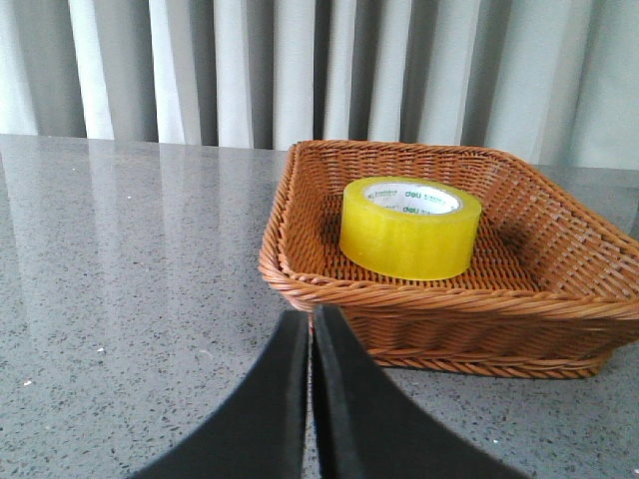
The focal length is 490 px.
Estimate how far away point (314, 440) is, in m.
0.244
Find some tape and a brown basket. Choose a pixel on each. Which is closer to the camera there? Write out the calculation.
Tape: at (409, 229), depth ~ 35.5 cm
Brown basket: at (544, 303), depth ~ 24.5 cm
Comparison: 24.5 < 35.5
Closer: brown basket
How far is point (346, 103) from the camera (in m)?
0.747
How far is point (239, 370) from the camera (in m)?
0.287
